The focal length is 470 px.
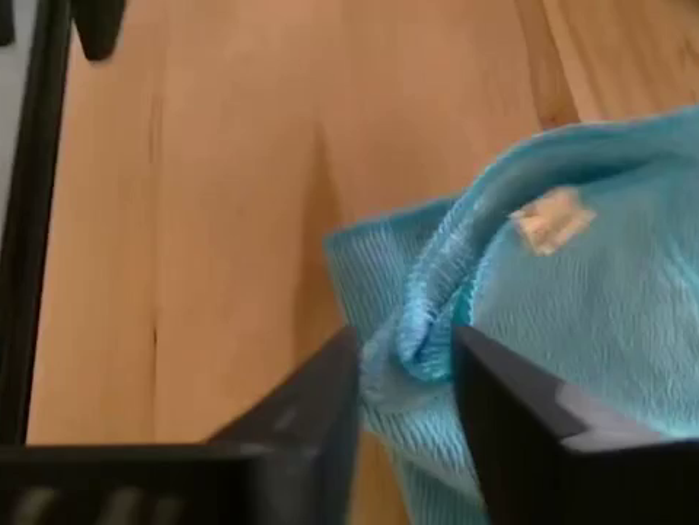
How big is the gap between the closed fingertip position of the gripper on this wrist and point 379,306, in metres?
0.062

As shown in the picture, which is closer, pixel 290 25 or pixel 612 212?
pixel 612 212

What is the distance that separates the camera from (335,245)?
189mm

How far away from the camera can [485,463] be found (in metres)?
0.082

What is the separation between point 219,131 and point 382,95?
0.252 ft

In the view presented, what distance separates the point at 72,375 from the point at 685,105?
10.70 inches

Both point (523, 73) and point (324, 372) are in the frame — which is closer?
point (324, 372)

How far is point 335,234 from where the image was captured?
0.627ft

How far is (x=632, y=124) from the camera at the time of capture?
0.566 ft

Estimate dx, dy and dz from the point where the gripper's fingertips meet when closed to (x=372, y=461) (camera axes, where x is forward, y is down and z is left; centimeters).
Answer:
(5.2, 4.9, 0.6)

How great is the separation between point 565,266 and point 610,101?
0.270 ft

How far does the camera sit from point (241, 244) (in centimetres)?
19.8

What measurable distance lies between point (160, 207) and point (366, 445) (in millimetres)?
133

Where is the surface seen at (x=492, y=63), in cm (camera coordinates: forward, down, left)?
(21.0, -8.9, -6.5)

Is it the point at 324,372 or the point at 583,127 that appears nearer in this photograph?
the point at 324,372

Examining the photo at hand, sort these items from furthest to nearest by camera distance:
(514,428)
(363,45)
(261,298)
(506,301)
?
1. (363,45)
2. (261,298)
3. (506,301)
4. (514,428)

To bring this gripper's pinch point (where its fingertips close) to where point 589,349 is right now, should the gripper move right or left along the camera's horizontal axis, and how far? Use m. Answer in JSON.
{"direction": "right", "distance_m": 0.066}

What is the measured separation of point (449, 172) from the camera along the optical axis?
0.195 m

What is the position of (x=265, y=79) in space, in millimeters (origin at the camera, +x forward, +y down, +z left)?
(226, -87, 40)

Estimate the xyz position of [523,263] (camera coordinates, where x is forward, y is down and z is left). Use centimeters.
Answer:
(16.5, 0.0, -6.2)

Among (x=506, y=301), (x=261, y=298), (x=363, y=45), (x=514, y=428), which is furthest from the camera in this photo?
(x=363, y=45)

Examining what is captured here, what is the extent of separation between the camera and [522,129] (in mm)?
196

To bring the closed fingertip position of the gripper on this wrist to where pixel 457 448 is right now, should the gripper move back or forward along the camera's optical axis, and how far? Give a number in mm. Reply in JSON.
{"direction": "forward", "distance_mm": 32}

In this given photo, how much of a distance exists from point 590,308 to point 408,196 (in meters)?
0.080

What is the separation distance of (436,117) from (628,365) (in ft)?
0.403

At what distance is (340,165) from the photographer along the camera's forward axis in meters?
0.204

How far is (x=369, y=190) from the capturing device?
0.649 ft
